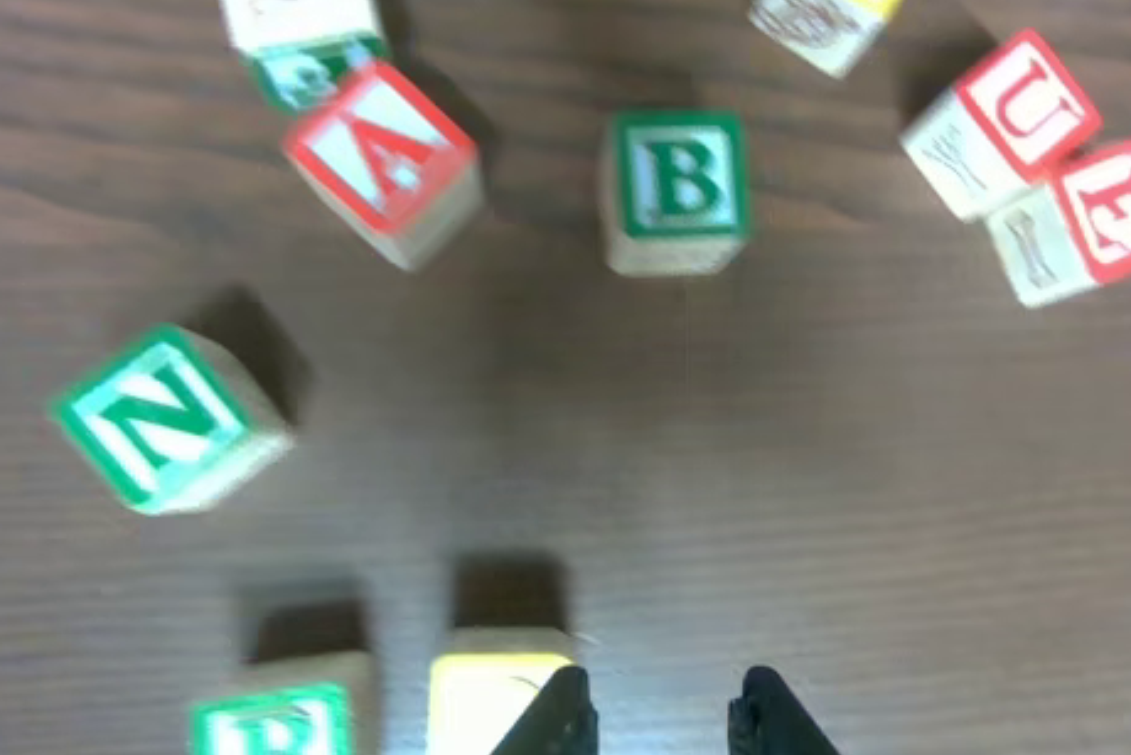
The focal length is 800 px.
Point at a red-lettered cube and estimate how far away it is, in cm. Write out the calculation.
Position in the image: (382, 156)
Edge pixels: (339, 216), (441, 113)
Size in pixels = sqrt((441 - 339)^2 + (216 - 113)^2) = 145 px
True size: about 3.2 cm
Depth = focal length * true size / size in pixels = 800 * 3.2 / 145 = 17.7 cm
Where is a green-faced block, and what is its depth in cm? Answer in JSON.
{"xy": [298, 72], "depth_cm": 18.2}
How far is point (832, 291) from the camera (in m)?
0.220
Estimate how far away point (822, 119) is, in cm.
22.3
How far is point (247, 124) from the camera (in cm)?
19.7
